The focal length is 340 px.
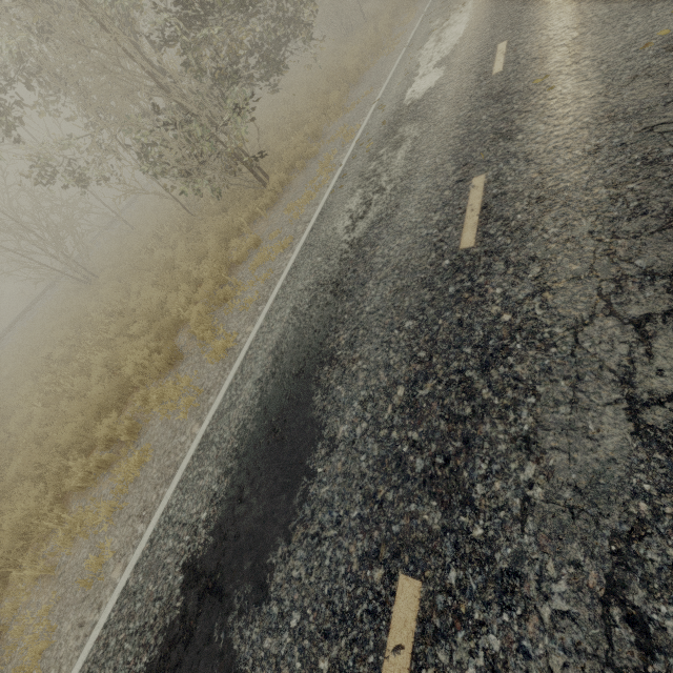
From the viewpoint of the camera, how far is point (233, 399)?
16.7ft

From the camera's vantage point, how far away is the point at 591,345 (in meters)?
2.72

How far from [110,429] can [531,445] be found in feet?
22.9

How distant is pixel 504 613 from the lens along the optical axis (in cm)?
207

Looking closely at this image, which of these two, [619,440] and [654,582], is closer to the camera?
[654,582]

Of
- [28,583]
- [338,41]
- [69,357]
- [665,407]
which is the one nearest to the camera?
[665,407]

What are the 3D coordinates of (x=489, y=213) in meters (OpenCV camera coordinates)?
(1.95, -1.56, 4.28)

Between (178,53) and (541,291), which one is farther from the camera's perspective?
(178,53)

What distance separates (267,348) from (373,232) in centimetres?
258

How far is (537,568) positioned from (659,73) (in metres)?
5.87

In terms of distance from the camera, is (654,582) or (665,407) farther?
(665,407)

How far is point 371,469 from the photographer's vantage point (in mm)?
3098

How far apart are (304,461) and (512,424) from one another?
2.06 meters

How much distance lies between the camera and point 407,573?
8.07 feet

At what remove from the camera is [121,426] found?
622 centimetres

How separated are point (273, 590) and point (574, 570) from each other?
91.4 inches

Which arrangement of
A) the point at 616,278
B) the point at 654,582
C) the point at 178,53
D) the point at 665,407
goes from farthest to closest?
the point at 178,53 > the point at 616,278 > the point at 665,407 > the point at 654,582

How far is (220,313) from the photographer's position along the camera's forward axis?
7.62 m

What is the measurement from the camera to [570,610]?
6.35ft

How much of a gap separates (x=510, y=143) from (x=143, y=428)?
25.9 ft

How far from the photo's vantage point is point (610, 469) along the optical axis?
86.8 inches

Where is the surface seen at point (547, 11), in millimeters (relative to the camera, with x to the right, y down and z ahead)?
(4413, -6812, 7043)

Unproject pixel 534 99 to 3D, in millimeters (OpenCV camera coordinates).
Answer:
(3122, -3735, 5301)
